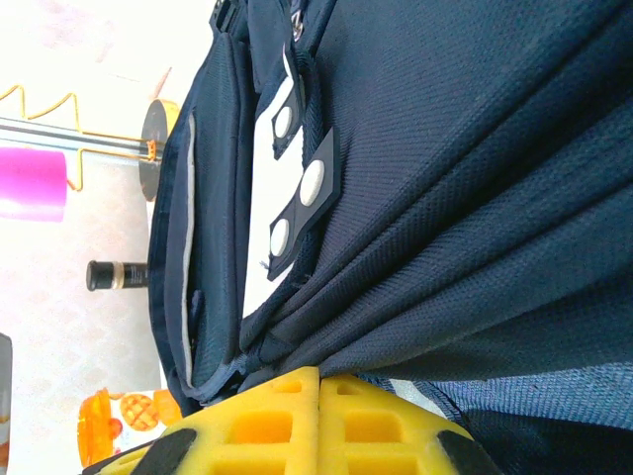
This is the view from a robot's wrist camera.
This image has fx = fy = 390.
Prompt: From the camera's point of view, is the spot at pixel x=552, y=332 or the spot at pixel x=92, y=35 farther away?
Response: spot at pixel x=92, y=35

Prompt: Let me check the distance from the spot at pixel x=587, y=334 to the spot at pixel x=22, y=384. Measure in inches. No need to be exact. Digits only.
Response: 28

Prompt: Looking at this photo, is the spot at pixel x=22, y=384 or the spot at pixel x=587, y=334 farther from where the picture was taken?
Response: spot at pixel x=22, y=384

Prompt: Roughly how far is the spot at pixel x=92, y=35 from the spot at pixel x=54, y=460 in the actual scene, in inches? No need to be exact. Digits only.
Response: 23

